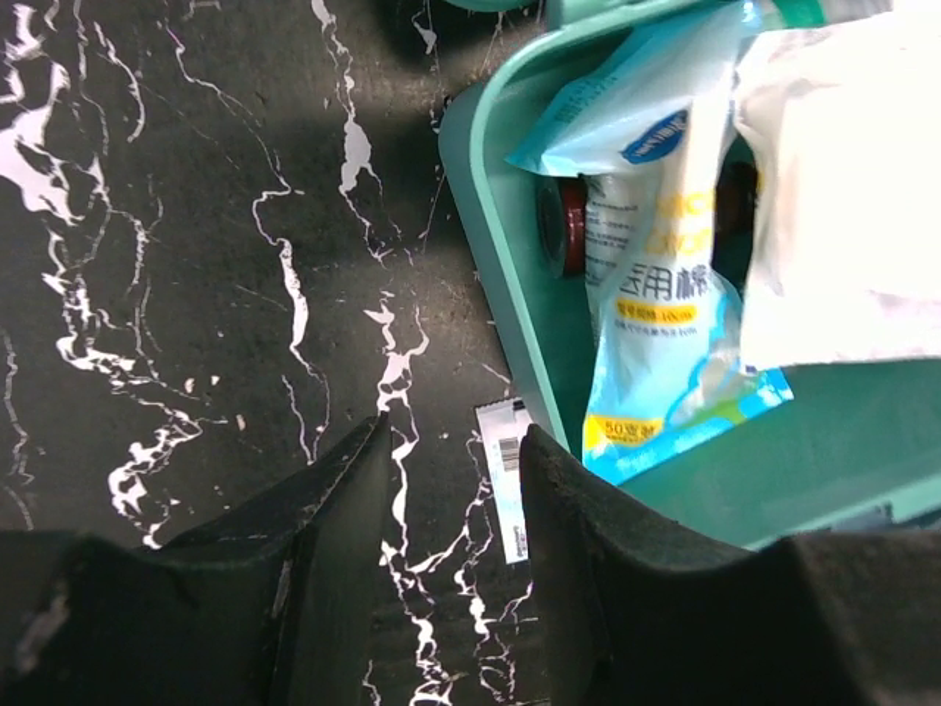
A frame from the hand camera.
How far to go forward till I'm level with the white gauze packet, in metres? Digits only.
0.077
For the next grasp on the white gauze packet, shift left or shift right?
right
